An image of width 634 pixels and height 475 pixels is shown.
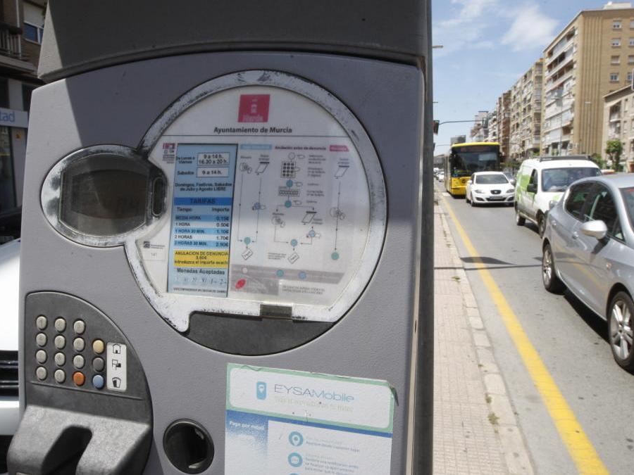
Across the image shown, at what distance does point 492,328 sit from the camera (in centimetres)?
602

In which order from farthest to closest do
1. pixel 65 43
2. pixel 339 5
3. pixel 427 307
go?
pixel 427 307 → pixel 65 43 → pixel 339 5

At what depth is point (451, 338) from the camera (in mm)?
5396

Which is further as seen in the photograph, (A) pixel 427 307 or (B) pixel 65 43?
(A) pixel 427 307

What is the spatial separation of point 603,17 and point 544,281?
8751cm

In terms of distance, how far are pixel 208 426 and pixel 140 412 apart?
187 millimetres

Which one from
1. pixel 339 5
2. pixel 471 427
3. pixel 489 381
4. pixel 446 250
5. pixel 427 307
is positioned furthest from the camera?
pixel 446 250

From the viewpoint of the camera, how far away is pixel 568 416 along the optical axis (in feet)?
12.7

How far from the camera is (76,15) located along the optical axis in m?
1.46

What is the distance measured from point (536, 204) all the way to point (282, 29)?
508 inches

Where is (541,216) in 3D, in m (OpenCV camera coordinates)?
(5.15, -0.49, 12.70)

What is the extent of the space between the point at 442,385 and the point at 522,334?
6.42 feet

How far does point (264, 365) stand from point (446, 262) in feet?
28.9

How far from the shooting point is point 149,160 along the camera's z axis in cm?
140

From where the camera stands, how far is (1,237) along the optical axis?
8.31 m

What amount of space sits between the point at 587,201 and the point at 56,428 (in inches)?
241

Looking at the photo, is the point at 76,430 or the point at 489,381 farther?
the point at 489,381

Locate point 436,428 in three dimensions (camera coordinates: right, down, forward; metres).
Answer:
(0.76, 1.22, 3.52)

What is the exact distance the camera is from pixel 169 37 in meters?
1.37

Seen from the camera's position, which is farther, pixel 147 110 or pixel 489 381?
pixel 489 381

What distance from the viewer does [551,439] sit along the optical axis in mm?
3559

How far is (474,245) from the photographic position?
12.4 meters

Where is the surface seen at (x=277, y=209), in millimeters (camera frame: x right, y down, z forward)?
(-94, -66, 1306)
